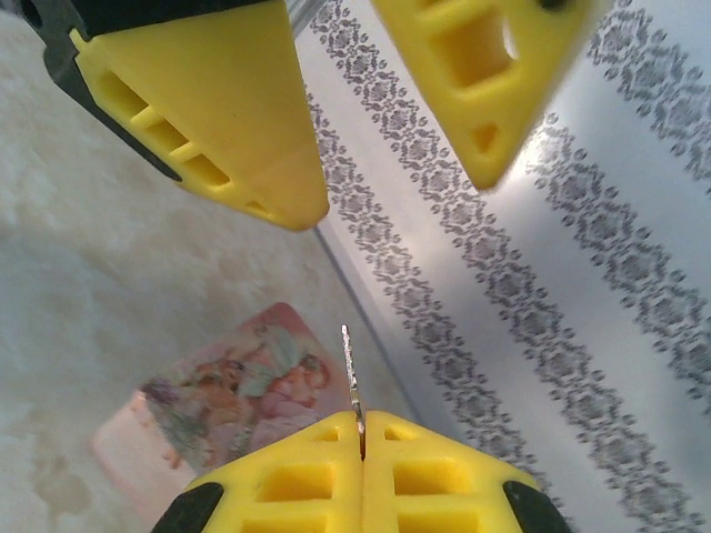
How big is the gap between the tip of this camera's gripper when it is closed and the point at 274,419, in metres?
0.255

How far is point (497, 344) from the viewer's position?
59.9cm

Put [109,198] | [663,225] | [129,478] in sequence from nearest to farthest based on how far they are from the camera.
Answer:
[129,478] < [109,198] < [663,225]

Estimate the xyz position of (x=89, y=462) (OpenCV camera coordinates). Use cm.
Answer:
(-18.5, 13.3, 30.0)

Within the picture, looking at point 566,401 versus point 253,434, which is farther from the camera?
point 566,401

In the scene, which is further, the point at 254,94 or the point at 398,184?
the point at 398,184

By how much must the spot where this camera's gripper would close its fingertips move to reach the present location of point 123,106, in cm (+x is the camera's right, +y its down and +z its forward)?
(-5.3, -7.2, 0.4)

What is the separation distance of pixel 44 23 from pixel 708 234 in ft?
1.960

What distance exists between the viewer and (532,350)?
1.888 ft

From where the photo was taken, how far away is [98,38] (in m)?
0.083

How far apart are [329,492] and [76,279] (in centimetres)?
37.9

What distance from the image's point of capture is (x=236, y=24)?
0.342 ft

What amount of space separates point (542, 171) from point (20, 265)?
1.865 feet

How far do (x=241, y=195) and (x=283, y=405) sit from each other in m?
0.265

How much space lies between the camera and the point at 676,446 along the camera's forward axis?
0.496m

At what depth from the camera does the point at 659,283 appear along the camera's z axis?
1.645 feet

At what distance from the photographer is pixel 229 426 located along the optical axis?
11.71 inches

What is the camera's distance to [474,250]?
613 mm

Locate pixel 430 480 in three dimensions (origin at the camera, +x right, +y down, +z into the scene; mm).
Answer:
(12, 35, 72)

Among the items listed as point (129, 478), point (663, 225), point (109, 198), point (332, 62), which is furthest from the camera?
point (332, 62)

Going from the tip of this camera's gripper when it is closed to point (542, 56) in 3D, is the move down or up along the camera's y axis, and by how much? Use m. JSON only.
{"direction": "up", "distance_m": 0.064}

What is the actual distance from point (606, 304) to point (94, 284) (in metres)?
0.556

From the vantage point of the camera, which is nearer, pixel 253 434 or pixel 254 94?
pixel 254 94

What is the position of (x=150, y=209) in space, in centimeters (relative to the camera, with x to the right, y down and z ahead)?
(-22.5, -6.8, 47.6)

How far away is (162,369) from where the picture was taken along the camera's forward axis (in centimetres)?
38.0

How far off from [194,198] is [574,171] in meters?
0.476

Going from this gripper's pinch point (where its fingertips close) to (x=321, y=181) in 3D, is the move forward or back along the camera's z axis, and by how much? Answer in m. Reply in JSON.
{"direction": "forward", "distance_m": 0.027}
